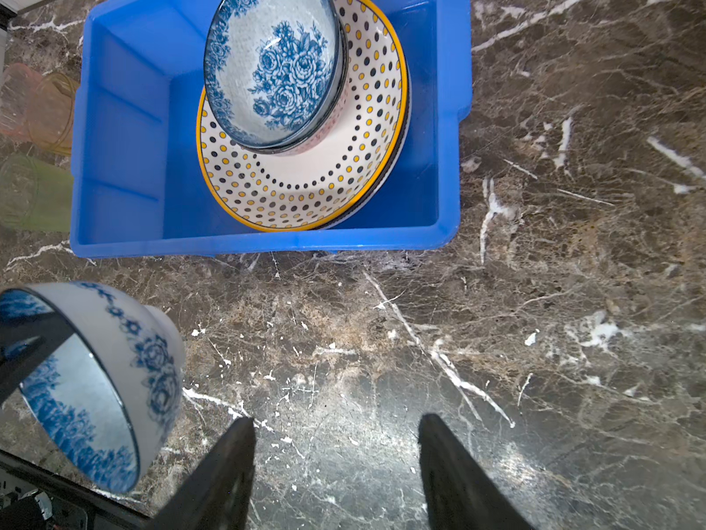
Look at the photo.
From the camera's viewpoint, the closer of the bin at <258, 243> and the surface at <434, 264> is the bin at <258, 243>.
The surface at <546, 372> lies at roughly 0.25 meters from the camera.
distance from the surface at <546, 372> to the bin at <258, 243> is roughly 0.25 meters
